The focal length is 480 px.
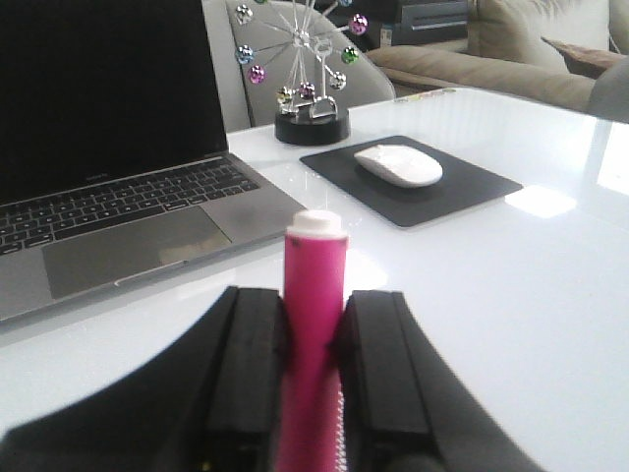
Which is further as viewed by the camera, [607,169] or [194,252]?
[607,169]

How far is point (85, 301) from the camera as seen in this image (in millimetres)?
356

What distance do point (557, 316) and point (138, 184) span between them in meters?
0.414

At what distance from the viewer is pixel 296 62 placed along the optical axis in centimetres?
63.2

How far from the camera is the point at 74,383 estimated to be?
0.951 ft

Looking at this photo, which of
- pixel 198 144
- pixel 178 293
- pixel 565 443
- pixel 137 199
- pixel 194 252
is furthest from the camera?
pixel 198 144

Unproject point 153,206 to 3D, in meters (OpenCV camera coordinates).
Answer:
(-0.158, -0.007, 0.472)

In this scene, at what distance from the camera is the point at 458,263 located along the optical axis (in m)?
0.394

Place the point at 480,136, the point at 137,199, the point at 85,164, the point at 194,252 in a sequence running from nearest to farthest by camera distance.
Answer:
the point at 194,252, the point at 137,199, the point at 85,164, the point at 480,136

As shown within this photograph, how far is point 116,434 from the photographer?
0.208 ft

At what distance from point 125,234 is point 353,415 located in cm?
38.3

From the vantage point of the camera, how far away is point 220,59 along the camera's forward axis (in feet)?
2.859

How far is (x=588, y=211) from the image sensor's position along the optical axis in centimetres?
46.7

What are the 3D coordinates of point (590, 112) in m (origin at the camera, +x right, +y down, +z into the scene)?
(0.472, -0.174, 0.834)

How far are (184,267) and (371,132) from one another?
385 millimetres

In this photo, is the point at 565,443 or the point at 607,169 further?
the point at 607,169

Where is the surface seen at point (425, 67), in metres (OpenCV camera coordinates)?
(0.338, -0.452, 1.491)

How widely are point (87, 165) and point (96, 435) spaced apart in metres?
0.515

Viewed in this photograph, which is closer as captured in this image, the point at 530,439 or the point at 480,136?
the point at 530,439

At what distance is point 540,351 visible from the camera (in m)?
0.306

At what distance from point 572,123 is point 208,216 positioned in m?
0.551

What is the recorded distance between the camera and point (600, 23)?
1845 mm

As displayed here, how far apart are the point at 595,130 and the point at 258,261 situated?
21.21 inches
